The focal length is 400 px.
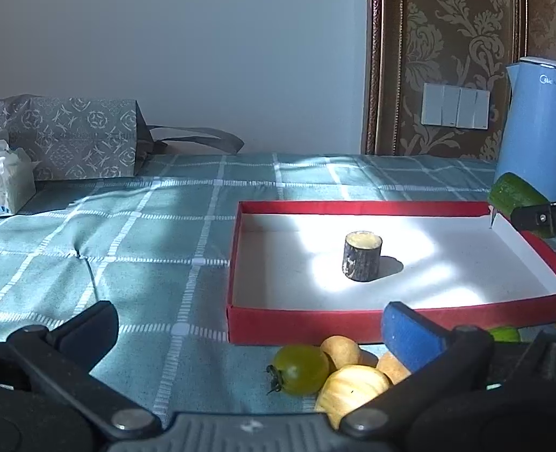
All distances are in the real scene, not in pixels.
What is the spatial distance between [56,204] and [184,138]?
26.6cm

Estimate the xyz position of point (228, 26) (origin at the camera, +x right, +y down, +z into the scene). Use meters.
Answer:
(-0.097, -0.409, 0.744)

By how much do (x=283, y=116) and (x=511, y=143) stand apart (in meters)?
0.46

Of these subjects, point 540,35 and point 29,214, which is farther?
point 540,35

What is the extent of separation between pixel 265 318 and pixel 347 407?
0.272 ft

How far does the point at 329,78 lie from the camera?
0.79 meters

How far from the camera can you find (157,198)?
50.7cm

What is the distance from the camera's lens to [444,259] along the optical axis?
1.263ft

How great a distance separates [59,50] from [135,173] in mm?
445

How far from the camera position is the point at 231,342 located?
0.27 meters

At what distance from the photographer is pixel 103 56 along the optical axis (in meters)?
0.75

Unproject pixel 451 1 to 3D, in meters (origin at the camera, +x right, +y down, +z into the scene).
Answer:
(0.374, -0.462, 0.688)

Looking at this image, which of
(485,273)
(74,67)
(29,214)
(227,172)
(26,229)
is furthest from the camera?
(74,67)

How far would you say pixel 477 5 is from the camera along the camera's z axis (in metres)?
0.69

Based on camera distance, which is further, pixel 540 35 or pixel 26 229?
pixel 540 35

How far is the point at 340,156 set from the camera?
2.389 ft

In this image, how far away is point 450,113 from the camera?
78.2cm

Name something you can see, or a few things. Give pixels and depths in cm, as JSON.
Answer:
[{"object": "grey bag", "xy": [65, 137], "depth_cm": 52.9}, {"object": "green tomato", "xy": [301, 363], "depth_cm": 22.6}, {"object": "red tray", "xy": [371, 325], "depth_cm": 26.5}, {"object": "cucumber", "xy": [516, 194], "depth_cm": 27.6}, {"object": "blue kettle", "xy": [543, 129], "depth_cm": 51.2}]
